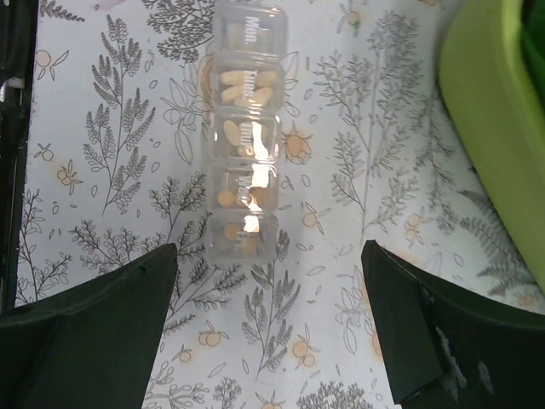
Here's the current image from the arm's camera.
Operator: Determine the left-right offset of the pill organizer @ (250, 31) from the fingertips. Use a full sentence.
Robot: Relative to the jaws, the side-to-side position of the pill organizer @ (250, 31) is 0.5 inches left.
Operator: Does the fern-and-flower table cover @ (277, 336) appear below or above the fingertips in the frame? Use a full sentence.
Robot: In the frame, the fern-and-flower table cover @ (277, 336) is below the fingertips.
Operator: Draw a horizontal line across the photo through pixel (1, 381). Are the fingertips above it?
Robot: Yes.
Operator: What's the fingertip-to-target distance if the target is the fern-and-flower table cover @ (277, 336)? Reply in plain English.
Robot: Straight-line range from the fingertips to the fern-and-flower table cover: 3.9 inches.
